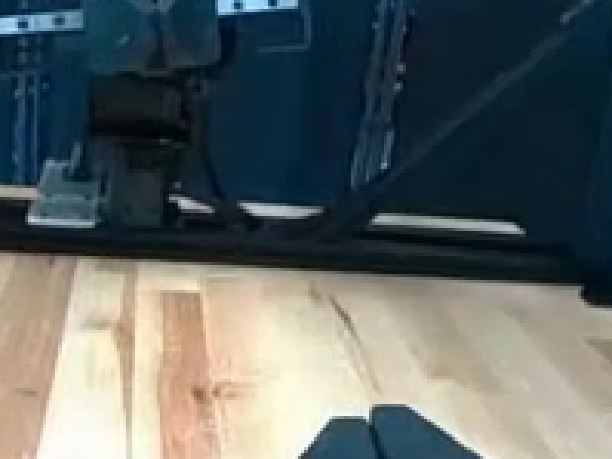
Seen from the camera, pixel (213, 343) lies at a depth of 60.8 centimeters.
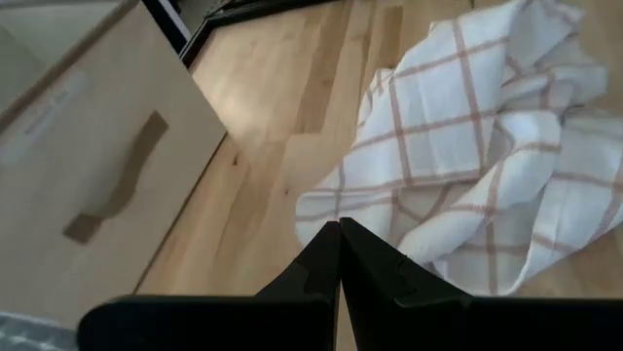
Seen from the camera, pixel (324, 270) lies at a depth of 6.8 centimeters.
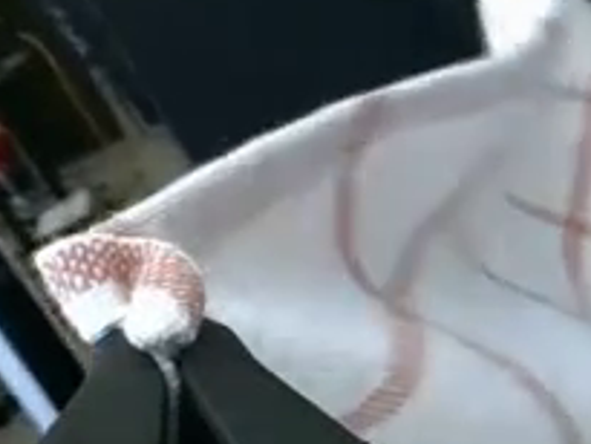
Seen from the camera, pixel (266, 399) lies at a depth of 8.6 centimeters.
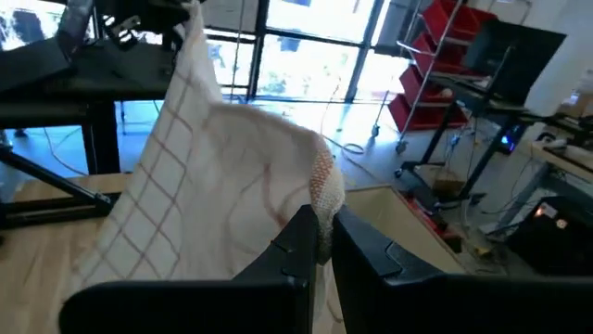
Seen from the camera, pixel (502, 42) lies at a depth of 207.9 centimeters.
